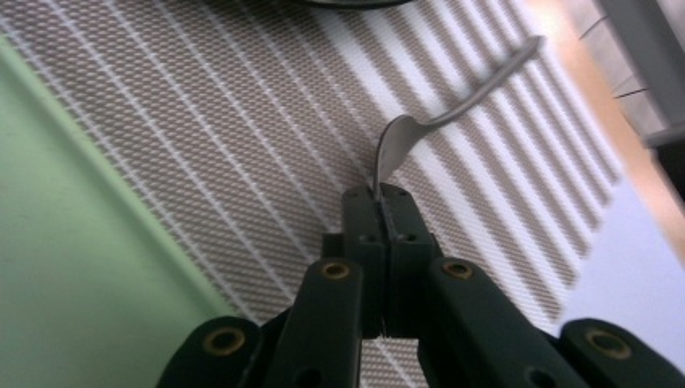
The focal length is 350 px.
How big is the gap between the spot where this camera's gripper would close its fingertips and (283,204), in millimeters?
28

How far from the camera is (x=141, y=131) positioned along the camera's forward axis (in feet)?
0.32

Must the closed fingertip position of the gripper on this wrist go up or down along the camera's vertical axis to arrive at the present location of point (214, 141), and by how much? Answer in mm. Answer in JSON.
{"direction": "up", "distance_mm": 25}

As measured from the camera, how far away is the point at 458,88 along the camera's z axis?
168 mm

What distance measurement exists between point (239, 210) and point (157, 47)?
0.06 m

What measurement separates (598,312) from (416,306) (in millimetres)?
166

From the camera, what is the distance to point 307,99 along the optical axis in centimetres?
12.7

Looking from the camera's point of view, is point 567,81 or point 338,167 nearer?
point 338,167

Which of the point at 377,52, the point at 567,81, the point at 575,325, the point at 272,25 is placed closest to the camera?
the point at 575,325

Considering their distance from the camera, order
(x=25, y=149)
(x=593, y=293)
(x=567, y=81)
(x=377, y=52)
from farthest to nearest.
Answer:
(x=567, y=81), (x=593, y=293), (x=377, y=52), (x=25, y=149)

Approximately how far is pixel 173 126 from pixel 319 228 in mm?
55

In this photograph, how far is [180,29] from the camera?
0.361 feet

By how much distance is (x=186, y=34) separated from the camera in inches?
4.35

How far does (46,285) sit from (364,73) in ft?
0.40

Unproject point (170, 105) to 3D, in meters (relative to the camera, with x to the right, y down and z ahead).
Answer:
(-0.051, -0.027, 0.104)

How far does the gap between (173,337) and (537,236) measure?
0.17 m

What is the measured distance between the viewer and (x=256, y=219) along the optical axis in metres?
0.11

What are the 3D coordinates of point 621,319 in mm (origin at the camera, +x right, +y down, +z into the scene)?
(159, 71, 197)

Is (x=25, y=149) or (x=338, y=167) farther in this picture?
(x=338, y=167)

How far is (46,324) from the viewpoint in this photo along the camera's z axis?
79mm

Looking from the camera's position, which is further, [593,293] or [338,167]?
[593,293]

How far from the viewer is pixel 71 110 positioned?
0.296 ft

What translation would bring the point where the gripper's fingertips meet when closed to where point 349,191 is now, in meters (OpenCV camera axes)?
(-0.006, -0.009, 0.010)

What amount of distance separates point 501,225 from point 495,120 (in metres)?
0.05

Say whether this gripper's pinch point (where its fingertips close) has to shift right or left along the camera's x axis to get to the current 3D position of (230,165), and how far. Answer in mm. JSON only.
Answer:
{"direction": "left", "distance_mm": 43}

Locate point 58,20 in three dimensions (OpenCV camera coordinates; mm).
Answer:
(-77, -47, 95)

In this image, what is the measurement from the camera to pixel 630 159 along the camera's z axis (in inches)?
10.44
